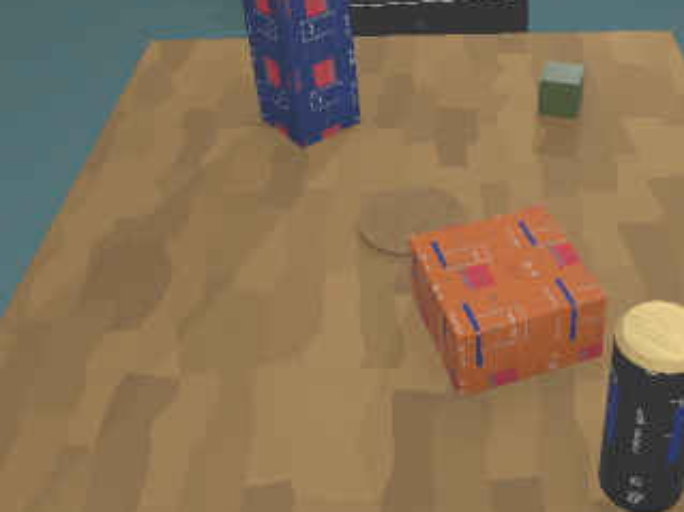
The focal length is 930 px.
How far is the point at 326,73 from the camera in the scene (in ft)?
2.823

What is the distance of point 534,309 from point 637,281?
0.456 feet

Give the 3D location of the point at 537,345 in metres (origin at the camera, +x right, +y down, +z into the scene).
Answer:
(0.133, 0.062, 0.625)

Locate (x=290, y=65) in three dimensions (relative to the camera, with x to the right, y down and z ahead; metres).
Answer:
(-0.045, -0.170, 0.832)

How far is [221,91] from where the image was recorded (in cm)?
98.7

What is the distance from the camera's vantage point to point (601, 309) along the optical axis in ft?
2.031

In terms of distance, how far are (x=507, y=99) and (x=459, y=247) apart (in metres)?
0.312

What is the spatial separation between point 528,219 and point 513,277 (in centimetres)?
6.6

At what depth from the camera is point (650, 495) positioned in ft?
1.753

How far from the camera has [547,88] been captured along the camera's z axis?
2.881 feet

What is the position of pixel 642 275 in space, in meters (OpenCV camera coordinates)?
(0.237, 0.017, 0.709)

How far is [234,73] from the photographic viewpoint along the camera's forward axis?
1.013m

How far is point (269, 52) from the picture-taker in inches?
33.70

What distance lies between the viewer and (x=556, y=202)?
791 millimetres

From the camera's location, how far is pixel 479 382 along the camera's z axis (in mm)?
633

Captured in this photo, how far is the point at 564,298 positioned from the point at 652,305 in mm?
120
